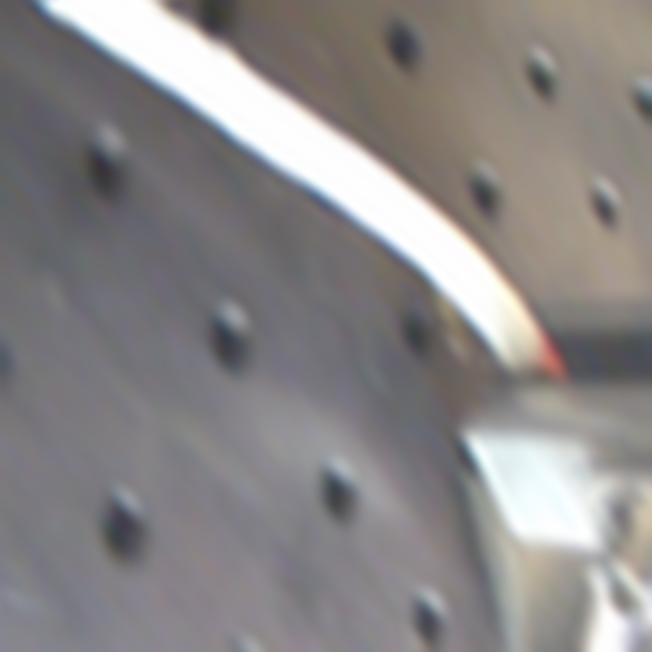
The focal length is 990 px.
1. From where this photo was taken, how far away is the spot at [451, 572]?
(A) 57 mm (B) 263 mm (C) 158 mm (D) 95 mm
C
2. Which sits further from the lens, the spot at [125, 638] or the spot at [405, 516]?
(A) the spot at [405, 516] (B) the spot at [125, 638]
A
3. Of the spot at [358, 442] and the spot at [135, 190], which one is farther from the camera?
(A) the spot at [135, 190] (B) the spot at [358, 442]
B
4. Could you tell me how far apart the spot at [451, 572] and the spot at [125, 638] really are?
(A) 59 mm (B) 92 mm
A
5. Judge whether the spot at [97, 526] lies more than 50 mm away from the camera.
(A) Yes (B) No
A
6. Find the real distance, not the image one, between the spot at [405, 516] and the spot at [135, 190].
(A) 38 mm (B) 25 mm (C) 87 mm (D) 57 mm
D
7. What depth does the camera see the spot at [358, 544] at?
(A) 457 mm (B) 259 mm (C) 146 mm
C
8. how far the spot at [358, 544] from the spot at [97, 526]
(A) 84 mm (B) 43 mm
B
